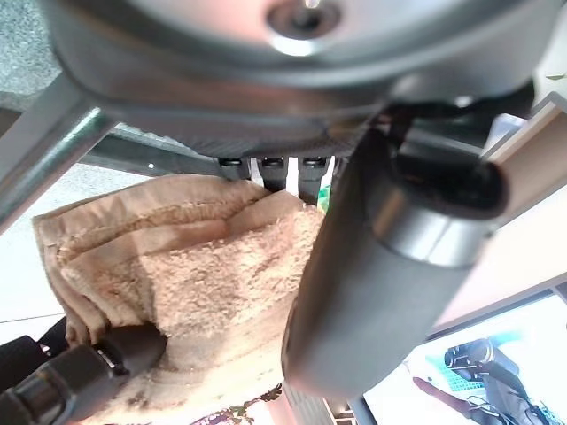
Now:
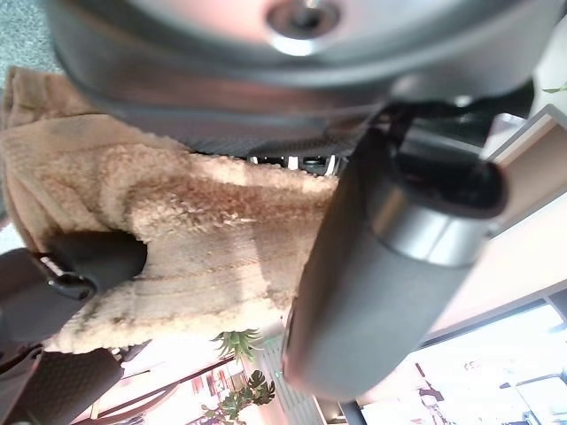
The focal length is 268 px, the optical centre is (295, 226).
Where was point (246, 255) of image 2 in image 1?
moved
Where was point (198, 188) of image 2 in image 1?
moved
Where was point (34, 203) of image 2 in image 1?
moved
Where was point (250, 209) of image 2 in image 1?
moved
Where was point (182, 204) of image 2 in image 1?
moved
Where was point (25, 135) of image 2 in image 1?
moved
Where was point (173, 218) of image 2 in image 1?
moved
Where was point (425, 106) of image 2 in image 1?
on the gripper
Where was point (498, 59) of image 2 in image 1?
on the gripper
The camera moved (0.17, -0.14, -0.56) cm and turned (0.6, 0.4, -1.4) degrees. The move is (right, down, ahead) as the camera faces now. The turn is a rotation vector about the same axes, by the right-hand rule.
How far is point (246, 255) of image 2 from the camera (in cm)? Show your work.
Same point in image 1: it moved, so can't triangulate
Estimated depth: about 10.6 cm
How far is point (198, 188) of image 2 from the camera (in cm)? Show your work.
Same point in image 1: it moved, so can't triangulate
Estimated depth: about 10.3 cm
